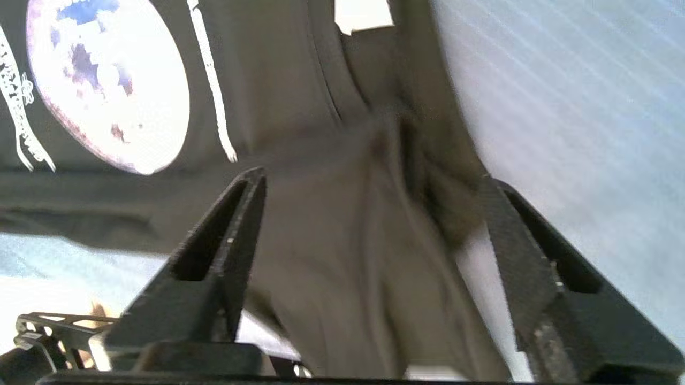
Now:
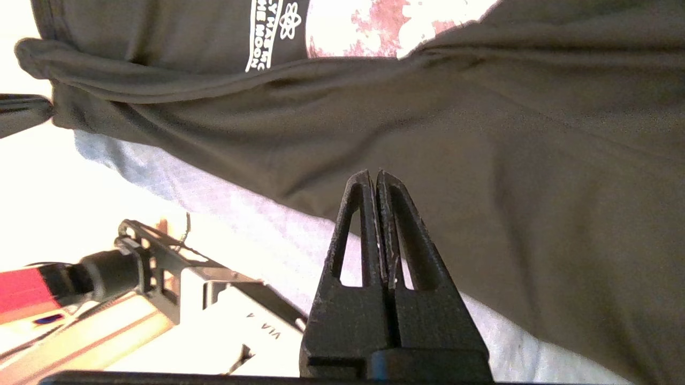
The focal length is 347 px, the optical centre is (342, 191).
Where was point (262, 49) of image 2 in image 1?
[20, 118]
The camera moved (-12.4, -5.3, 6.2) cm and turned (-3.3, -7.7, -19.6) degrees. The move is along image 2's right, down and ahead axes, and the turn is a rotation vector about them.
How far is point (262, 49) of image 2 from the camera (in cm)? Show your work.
Match in image 1: (20, 118)
Lens distortion: small
With the camera's turn undone = (20, 118) rotated by (3.3, 7.7, 19.6) degrees = (133, 17)
Disparity in x = 133 - 262 = -129 px
Pixels from centre = 133 - 342 = -209 px
Depth = (focal length × move right - pixels from centre × move ahead) / disparity = (347 × (-12.4) - (-209) × 6.2) / (-129) = (-4302.8 - (-1295.8)) / (-129) = -3007 / (-129) = 23.3 cm
